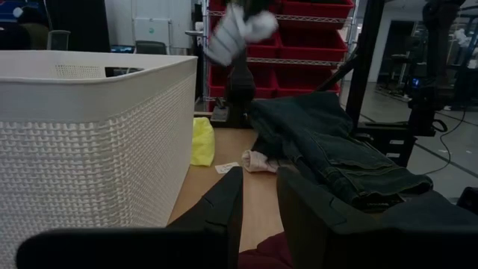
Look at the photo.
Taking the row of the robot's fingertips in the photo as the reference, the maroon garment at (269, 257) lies below it.
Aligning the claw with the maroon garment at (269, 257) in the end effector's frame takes 2.3 cm right and 17.1 cm down.
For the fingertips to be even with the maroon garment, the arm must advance 11.8 cm.
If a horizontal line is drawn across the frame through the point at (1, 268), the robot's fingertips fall above it.
